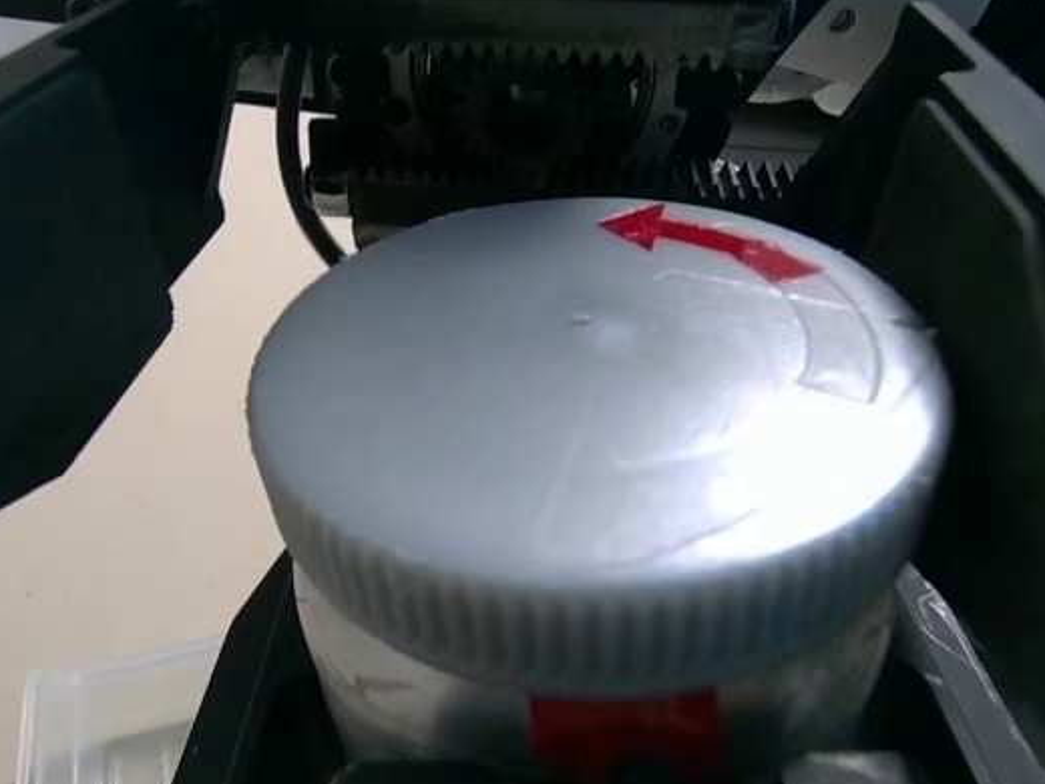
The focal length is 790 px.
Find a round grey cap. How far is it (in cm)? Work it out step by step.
Position in the image: (585, 445)
Edge pixels: (254, 448), (943, 448)
Apparent size = 943 - 254 = 689 px
True size ~ 5.5 cm
Distance from the camera = focal length * true size / apparent size = 790 * 5.5 / 689 = 6.3 cm
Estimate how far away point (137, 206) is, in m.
0.091
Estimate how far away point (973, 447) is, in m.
0.068
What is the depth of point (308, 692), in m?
0.080
